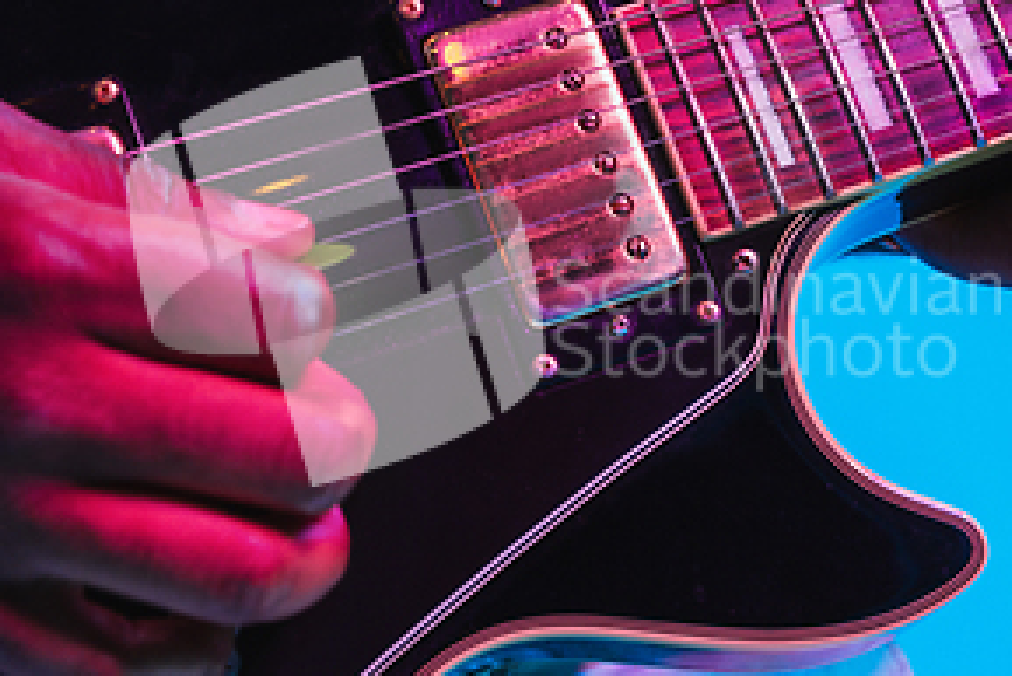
### What's the distance from my viewpoint to the fret marker inlay at (758, 96)? Reply in plain English.
The fret marker inlay at (758, 96) has a depth from the camera of 28.0cm.

### Guess the length of the fret at (688, 131). Reply in plain English.
A ruler laid along the fret at (688, 131) would read about 5.5cm.

### How long is the fret marker inlay at (758, 96) in reality? Reply in plain English.
In real life, the fret marker inlay at (758, 96) is about 3.5cm long.

### Taking depth into account, what's the distance between the fret marker inlay at (758, 96) and the fret at (688, 131)? Reply in plain English.
The 3D distance between the fret marker inlay at (758, 96) and the fret at (688, 131) comes to 1.9cm.

